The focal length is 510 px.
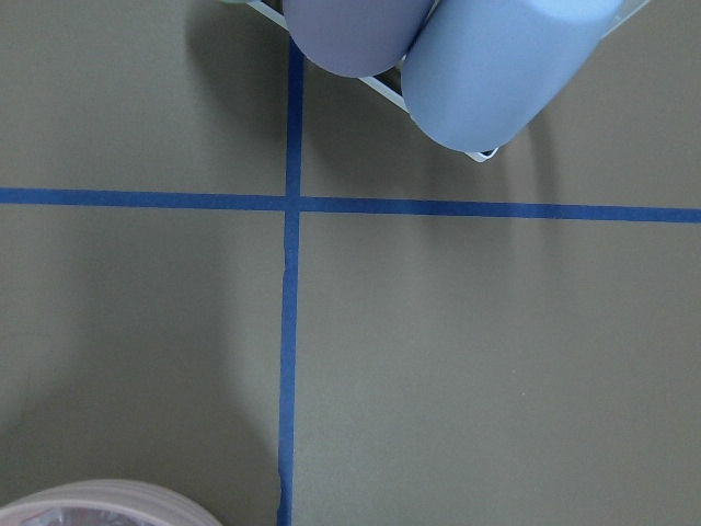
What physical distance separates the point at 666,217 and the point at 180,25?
0.36m

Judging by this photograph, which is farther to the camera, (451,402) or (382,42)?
(451,402)

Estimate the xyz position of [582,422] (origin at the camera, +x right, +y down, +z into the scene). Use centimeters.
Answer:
(16.1, 11.3, 35.4)

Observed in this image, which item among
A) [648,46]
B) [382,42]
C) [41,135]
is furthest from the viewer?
[648,46]

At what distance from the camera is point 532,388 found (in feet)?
1.15

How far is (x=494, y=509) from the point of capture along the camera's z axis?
35.0 centimetres

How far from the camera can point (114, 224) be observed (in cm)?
33.0

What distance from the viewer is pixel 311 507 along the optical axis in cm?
34.2

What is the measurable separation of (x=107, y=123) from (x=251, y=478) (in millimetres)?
252

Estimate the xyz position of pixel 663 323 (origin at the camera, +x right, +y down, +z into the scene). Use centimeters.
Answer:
(22.0, 4.4, 35.7)

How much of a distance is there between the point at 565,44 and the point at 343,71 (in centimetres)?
12.0

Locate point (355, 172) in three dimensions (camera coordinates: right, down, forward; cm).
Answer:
(0.2, -6.0, 34.1)

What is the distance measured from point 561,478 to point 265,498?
205 millimetres

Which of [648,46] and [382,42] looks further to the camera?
[648,46]

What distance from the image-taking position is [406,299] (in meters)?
0.34

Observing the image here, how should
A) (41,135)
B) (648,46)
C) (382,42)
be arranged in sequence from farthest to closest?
(648,46) → (41,135) → (382,42)

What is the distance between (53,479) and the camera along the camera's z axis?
1.082 ft

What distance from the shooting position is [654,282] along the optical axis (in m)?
0.36

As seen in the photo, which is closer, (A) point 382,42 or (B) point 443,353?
(A) point 382,42

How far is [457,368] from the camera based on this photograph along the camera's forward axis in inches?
13.69

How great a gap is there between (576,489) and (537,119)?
259mm

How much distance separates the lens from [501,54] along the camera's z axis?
0.684ft

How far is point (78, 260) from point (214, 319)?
0.312 feet
